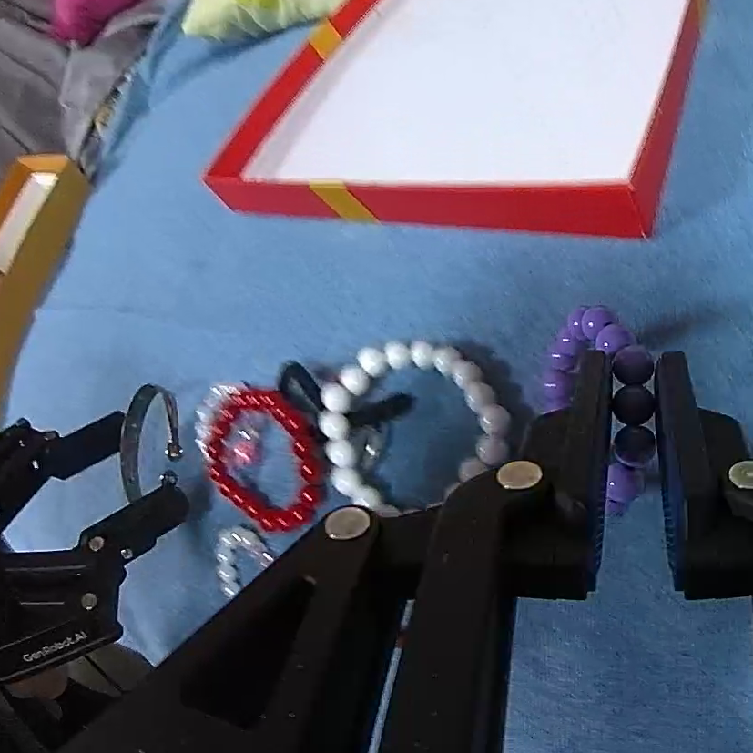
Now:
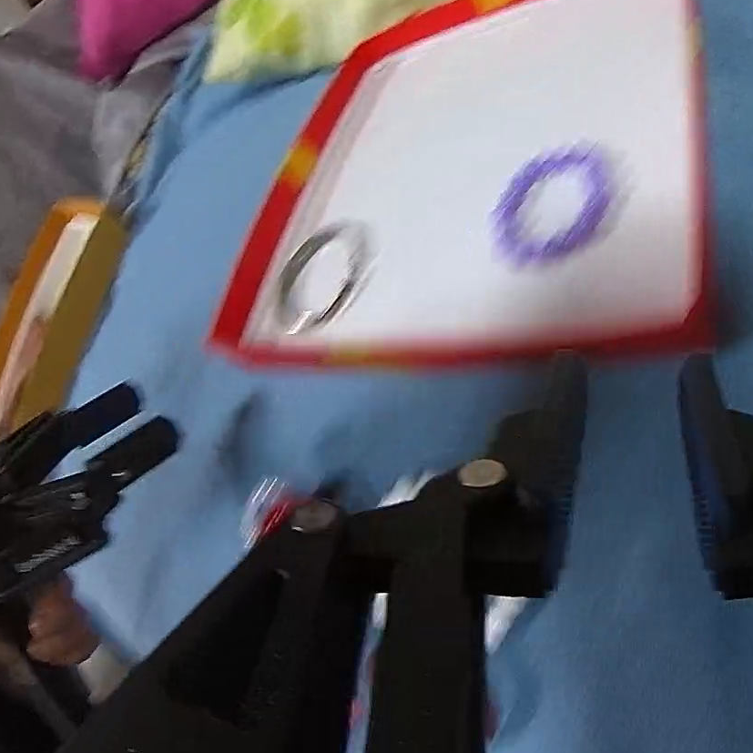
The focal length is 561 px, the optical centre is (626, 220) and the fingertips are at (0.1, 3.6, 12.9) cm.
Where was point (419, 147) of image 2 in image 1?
[403, 72]
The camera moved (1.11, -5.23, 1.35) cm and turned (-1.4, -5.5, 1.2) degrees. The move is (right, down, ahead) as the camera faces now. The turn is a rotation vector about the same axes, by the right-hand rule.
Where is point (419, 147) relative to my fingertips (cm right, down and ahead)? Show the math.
In image 1: (403, 72)
Lens distortion: too large to triangulate
Depth ≈ 31.3 cm
Right of the camera ≈ -12.2 cm
Down from the camera ≈ -4.3 cm
From the fingertips = (right, down, depth) - fingertips = (-12.2, -4.3, 31.3) - (0.1, 3.6, 12.9) = (-12.3, -7.9, 18.4) cm
If I closed now, would that point be between the fingertips? no
